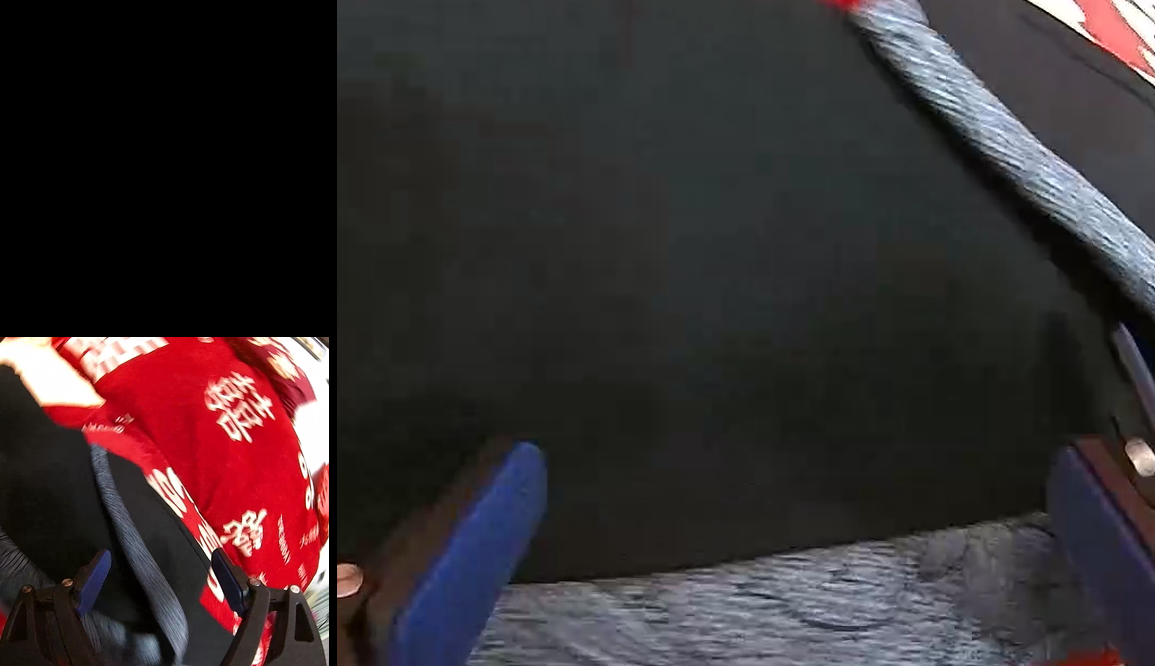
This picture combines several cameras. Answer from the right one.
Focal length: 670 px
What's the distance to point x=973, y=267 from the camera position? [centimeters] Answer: Roughly 16.8 centimetres.
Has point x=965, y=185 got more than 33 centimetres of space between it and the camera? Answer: No.
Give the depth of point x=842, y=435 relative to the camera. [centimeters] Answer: 15.0 centimetres from the camera.
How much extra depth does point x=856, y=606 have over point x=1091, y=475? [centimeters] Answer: Roughly 4.7 centimetres farther from the camera.
